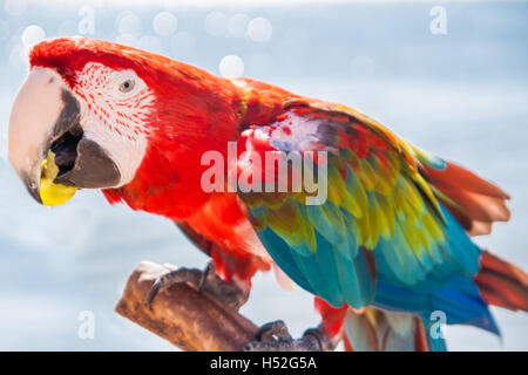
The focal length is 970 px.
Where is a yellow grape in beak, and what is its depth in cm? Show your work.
Position in the image: (51, 186)
Opposite edges: (48, 151), (59, 204)
Size in pixels = sqrt((59 - 48)^2 + (204 - 151)^2) = 54 px
Actual size: about 3.4 cm
Distance = focal length * actual size / size in pixels = 970 * 3.4 / 54 = 61.1 cm
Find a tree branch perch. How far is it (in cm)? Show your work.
Position in the image: (183, 314)
Opposite edges: (124, 288), (250, 341)
Size in pixels = sqrt((250 - 124)^2 + (341 - 288)^2) = 137 px
Actual size: about 9.8 cm
Distance = focal length * actual size / size in pixels = 970 * 9.8 / 137 = 69.4 cm
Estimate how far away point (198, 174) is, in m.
0.637
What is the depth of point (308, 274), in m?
0.663
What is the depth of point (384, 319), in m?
0.733
